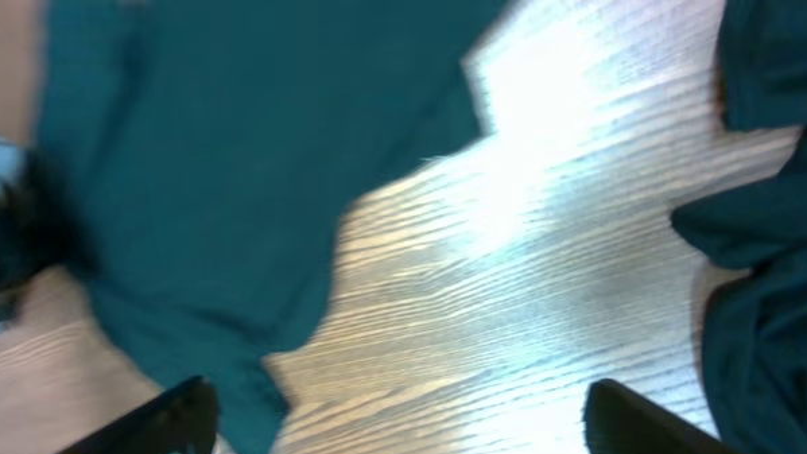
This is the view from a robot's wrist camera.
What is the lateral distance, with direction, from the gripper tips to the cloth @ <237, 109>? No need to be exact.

0.15 meters to the left.

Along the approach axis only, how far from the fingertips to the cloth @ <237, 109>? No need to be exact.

0.33 meters.

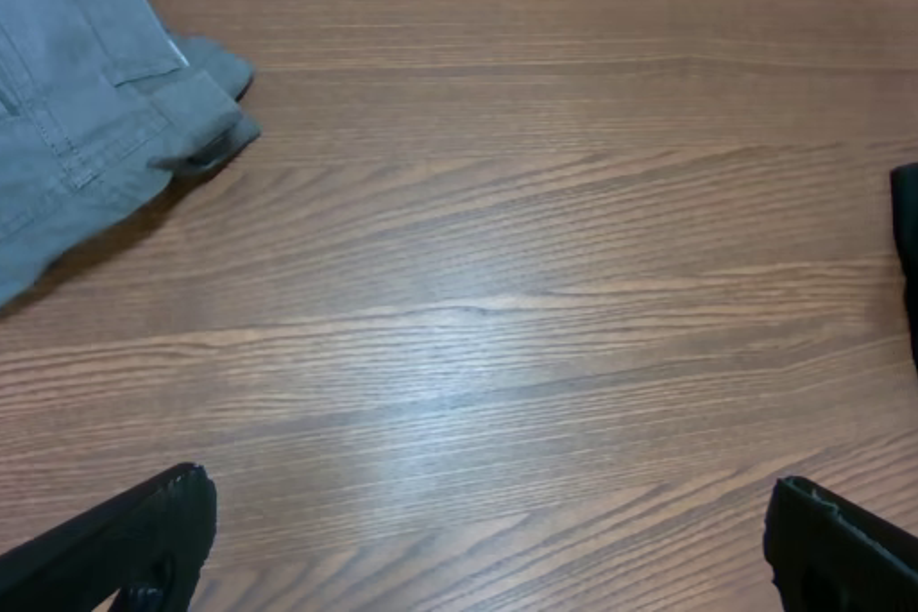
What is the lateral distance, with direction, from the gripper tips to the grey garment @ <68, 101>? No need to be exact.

0.25 meters to the left.

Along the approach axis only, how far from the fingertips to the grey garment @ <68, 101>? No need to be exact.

0.28 meters.

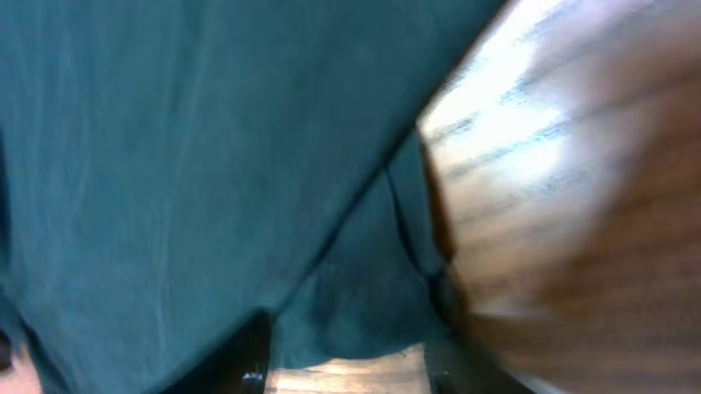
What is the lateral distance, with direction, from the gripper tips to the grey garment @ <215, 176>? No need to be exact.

0.05 meters to the left.

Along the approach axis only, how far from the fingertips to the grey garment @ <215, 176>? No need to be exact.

0.05 meters.

